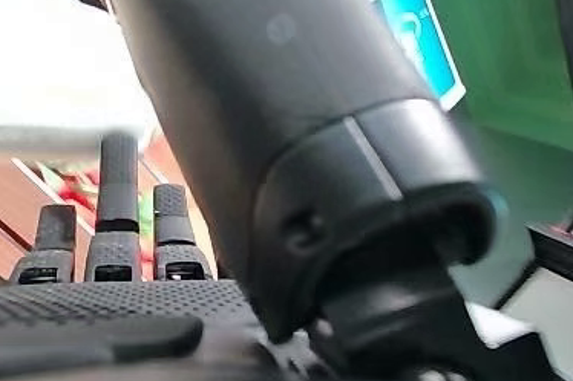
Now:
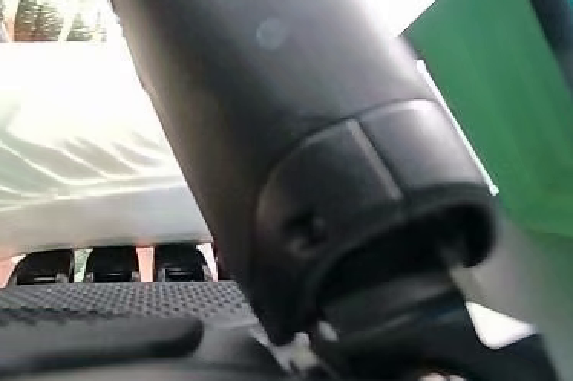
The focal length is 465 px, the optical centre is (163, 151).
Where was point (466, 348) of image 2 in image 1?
on the gripper
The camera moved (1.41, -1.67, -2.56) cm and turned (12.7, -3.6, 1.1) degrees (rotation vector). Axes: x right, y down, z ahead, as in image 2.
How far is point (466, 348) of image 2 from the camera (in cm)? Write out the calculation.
Same point in image 1: it moves with the camera, so can't triangulate
Depth by eye ≈ 5.6 cm
